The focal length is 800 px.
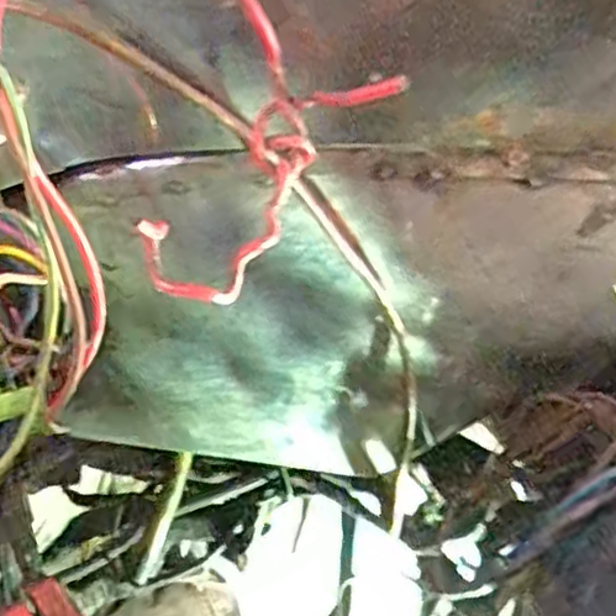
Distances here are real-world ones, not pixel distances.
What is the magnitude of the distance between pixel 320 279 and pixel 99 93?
5.33 inches

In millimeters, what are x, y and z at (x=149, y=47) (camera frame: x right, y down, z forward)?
(-48, -80, 236)

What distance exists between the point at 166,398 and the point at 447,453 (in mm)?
151

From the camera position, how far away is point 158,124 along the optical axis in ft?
0.887

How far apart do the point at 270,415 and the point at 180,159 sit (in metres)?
0.175

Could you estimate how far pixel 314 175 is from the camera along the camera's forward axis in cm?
29.4

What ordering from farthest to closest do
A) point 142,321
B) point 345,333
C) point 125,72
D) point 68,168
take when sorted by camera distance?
1. point 345,333
2. point 142,321
3. point 68,168
4. point 125,72

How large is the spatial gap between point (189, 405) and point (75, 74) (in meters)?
0.203

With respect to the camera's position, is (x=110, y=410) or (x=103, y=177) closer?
(x=103, y=177)

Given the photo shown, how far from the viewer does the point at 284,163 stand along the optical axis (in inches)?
9.55

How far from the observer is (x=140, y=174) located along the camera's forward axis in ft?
0.959

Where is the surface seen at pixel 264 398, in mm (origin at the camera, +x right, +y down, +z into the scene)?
(-23, 45, 410)

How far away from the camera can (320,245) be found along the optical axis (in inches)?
13.15

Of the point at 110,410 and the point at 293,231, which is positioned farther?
the point at 110,410

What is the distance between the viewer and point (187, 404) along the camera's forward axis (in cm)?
40.4

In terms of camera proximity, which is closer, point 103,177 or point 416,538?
point 103,177

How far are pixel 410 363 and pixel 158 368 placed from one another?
12.2cm

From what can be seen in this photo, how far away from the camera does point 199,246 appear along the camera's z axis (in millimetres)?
318

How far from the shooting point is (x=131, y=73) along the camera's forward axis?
24.6 centimetres

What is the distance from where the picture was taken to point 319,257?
0.339 metres

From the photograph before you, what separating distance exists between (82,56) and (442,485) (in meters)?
0.307

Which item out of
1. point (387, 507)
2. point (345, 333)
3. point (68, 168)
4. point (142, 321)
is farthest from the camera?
point (387, 507)

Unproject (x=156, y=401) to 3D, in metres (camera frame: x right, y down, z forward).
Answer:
(-0.076, 0.047, 0.398)
